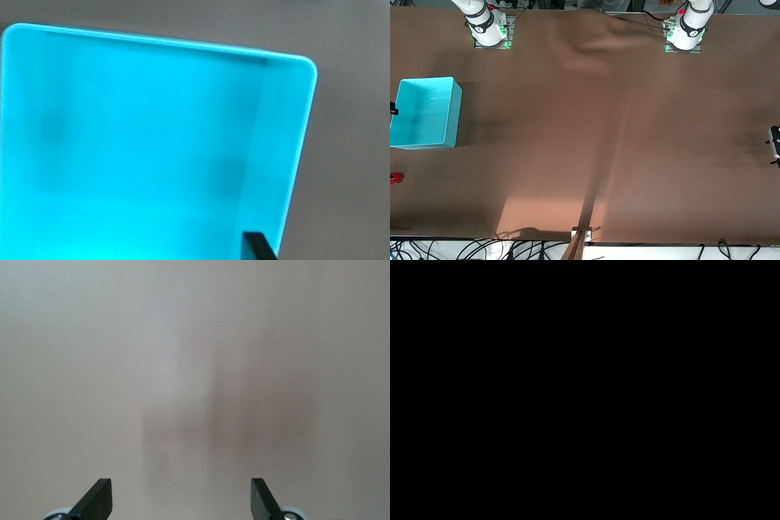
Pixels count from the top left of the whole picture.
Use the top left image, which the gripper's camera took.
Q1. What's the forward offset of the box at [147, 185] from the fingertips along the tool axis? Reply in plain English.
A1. 280 mm forward.

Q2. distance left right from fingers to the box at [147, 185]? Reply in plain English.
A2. About 11 mm right.

